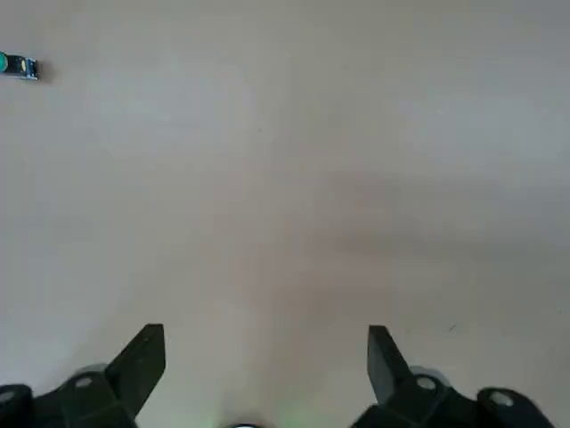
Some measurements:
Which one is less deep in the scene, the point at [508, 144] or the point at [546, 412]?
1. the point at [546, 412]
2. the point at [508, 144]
2. the point at [508, 144]
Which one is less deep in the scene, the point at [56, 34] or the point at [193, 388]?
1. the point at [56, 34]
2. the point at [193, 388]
1. the point at [56, 34]
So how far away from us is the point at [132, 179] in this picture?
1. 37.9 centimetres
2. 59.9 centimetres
2. 59.9 centimetres
